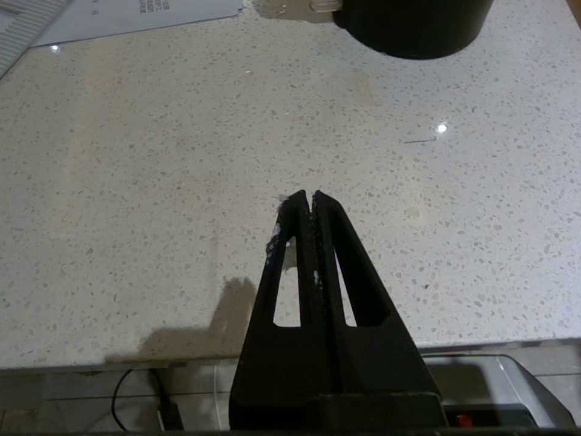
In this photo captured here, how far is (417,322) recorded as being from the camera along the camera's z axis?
243 mm

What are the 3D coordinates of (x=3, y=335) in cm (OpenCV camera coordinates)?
(-17.6, 7.2, 23.2)

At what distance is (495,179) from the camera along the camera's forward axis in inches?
11.43

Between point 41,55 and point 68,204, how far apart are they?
0.162 meters

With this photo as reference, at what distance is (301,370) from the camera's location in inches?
3.08

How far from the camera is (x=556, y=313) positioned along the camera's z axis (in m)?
0.247

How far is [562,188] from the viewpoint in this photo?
0.947 ft

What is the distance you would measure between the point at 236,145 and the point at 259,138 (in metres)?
0.019

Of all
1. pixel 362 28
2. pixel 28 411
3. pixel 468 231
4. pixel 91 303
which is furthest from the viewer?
pixel 28 411

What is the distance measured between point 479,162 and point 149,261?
0.807ft

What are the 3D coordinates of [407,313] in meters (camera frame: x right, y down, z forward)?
(0.072, 0.059, 0.245)

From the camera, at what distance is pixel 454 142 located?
12.02 inches

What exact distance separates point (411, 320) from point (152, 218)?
182 mm

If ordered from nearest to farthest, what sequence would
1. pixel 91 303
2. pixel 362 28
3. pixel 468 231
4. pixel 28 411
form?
pixel 91 303 < pixel 468 231 < pixel 362 28 < pixel 28 411

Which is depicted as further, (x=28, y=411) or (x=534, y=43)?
(x=28, y=411)

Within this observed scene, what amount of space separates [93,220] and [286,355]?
0.765 feet

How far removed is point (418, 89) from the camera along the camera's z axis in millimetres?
329

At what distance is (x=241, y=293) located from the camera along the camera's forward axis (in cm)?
24.8

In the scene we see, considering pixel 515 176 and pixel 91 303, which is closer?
pixel 91 303

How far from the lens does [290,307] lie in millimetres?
246

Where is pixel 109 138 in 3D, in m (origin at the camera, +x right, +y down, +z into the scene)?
(-0.140, -0.061, 0.300)

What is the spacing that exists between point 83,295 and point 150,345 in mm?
56

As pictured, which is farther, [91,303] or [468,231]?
[468,231]
